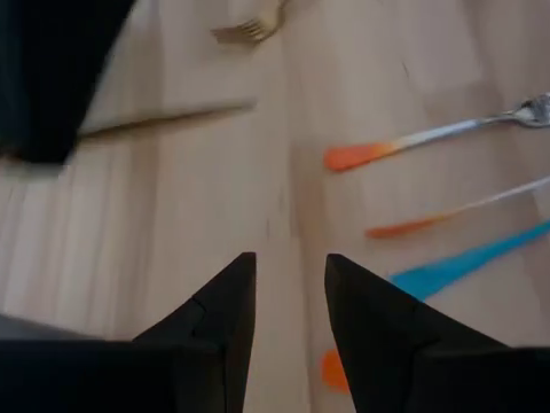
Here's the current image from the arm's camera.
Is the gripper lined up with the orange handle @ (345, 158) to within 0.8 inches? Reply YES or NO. NO
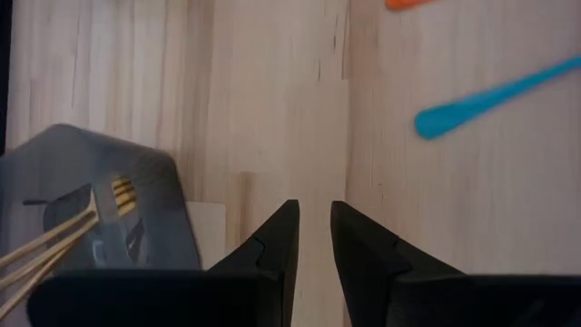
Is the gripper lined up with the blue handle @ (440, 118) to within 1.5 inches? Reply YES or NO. NO
